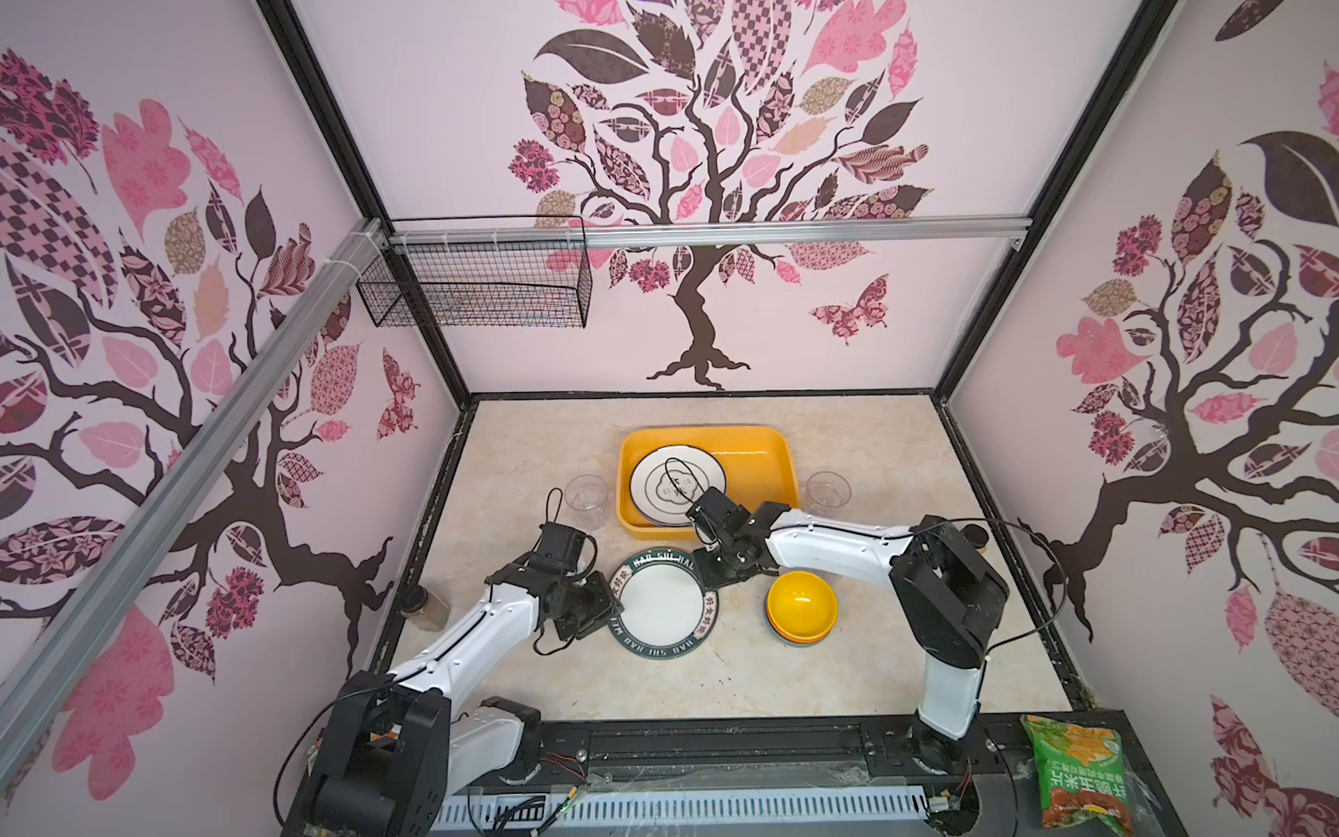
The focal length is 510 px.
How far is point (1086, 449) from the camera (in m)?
0.838
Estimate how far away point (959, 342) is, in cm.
116.2
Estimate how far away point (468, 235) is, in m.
0.911
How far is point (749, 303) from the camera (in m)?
1.100
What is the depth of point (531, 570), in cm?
65.6
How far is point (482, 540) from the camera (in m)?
1.004
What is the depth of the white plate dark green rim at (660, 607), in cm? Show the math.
Endpoints: (632, 558), (688, 656)
Physical size ≈ 19.8 cm
Size in pixels = √((688 - 632)² + (656 - 558)²) = 113 px
Distance = focal length × physical size / size in pixels = 510 × 19.8 / 113 = 89.4 cm
